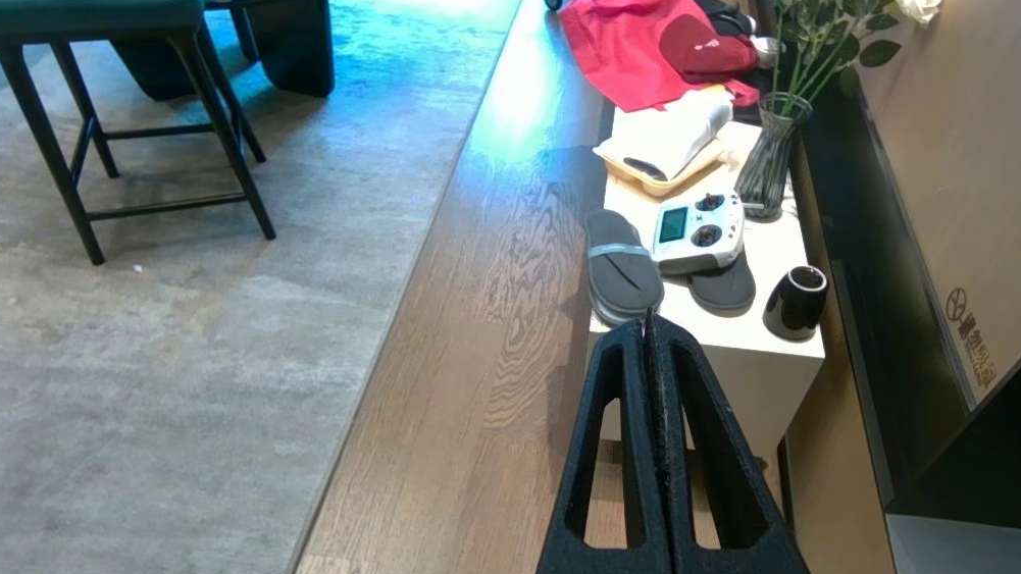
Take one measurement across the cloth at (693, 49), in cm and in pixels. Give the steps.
Actual span ≈ 22.9 cm
Edge pixels: (661, 37), (747, 71)
Span in pixels = √((747 − 661)² + (71 − 37)²) = 92 px
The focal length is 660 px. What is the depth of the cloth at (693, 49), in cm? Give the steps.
Distance from the camera = focal length × actual span / span in pixels = 660 × 22.9 / 92 = 164.3 cm
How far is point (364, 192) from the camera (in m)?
1.865
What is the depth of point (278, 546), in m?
1.179
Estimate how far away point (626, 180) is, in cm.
130.2
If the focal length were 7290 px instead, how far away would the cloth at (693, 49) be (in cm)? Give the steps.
Distance from the camera = focal length × actual span / span in pixels = 7290 × 22.9 / 92 = 1814.6 cm
